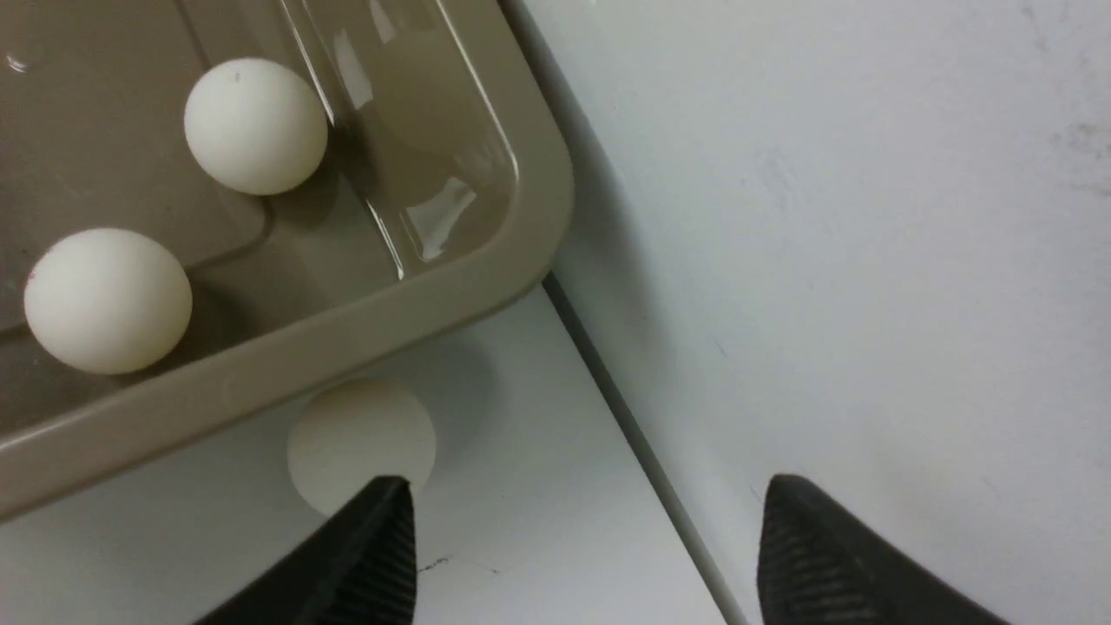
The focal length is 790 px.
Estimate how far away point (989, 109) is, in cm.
9.4
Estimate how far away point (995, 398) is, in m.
0.116
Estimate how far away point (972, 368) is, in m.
0.117
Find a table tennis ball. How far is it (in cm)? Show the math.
Pixel: (256, 122)
Endpoints: (226, 185), (285, 67)
Apparent size = √((285 − 226)² + (185 − 67)²) = 132 px
Physical size ≈ 3.8 cm
Depth = focal length × physical size / apparent size = 790 × 3.8 / 132 = 22.7 cm
